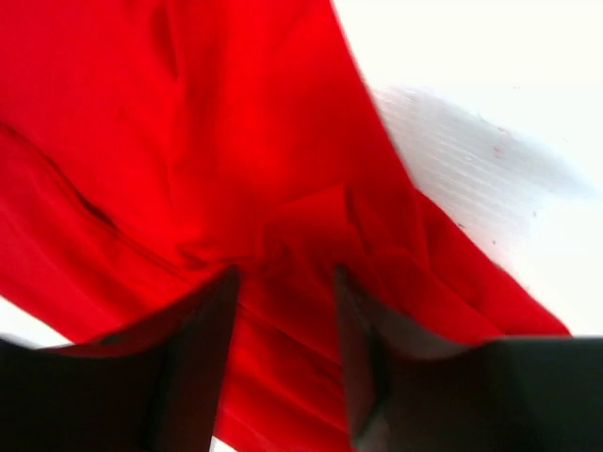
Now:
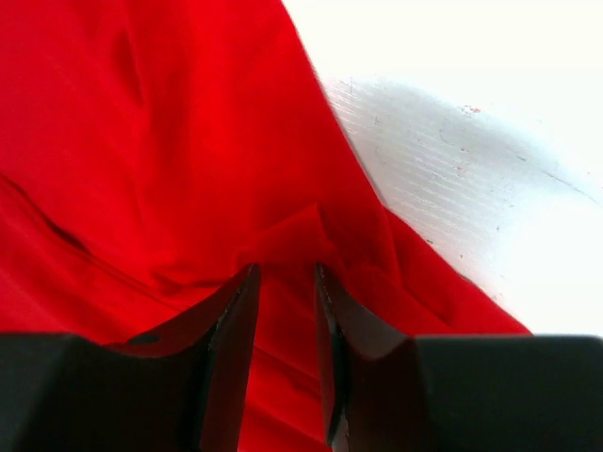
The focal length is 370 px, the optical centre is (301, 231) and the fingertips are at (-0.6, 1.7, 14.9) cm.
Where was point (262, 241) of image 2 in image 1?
[289, 219]
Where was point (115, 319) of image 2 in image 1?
[139, 295]
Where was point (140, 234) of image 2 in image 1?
[168, 210]
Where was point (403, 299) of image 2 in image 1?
[432, 284]
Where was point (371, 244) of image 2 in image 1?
[400, 225]
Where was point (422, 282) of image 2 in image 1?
[452, 267]
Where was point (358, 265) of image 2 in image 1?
[386, 246]
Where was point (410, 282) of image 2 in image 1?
[438, 266]
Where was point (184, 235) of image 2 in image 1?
[211, 212]
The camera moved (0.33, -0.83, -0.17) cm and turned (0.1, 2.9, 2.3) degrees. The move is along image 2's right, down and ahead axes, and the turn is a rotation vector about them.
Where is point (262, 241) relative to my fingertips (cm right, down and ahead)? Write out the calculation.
In image 1: (289, 219)
Lens distortion: small
Corrected for the turn = (289, 219) rotated by (-0.1, -2.9, -2.3) degrees = (270, 220)
Disparity in y = 220 - 241 = -21 px
Pixels from centre = 220 - 231 = -11 px
Depth = (focal length · move down - pixels from centre · move ahead) / disparity = (370 · (-0.83) - (-11) · (-0.17)) / (-21) = (-307.1 - 1.87) / (-21) = -308.97 / (-21) = 14.7 cm
Right of the camera = (x - centre x) · depth / focal length = (262 - 301) · 14.7 / 370 = -1.5 cm
Down from the camera = (y - centre y) · depth / focal length = (241 - 231) · 14.7 / 370 = 0.4 cm
Offset = (right, down, depth) - fingertips = (-1.5, 0.4, 14.7) - (-0.6, 1.7, 14.9) = (-0.9, -1.3, -0.2) cm
If I closed now, would that point be between the fingertips? maybe
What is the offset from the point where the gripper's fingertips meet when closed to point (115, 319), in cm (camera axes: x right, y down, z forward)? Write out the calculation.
In image 1: (139, 295)
Lens distortion: small
Corrected for the turn = (139, 295) rotated by (-0.1, -2.9, -2.3) degrees = (119, 304)
Disparity in y = 304 - 319 = -15 px
Pixels from centre = 304 - 231 = 73 px
Depth = (focal length · move down - pixels from centre · move ahead) / disparity = (370 · (-0.83) - 73 · (-0.17)) / (-15) = (-307.1 - (-12.41)) / (-15) = -294.69 / (-15) = 19.6 cm
Right of the camera = (x - centre x) · depth / focal length = (115 - 301) · 19.6 / 370 = -9.9 cm
Down from the camera = (y - centre y) · depth / focal length = (319 - 231) · 19.6 / 370 = 4.7 cm
Offset = (right, down, depth) - fingertips = (-9.9, 4.7, 19.6) - (-0.6, 1.7, 14.9) = (-9.3, 3.0, 4.7) cm
If I closed now, would that point be between the fingertips? no
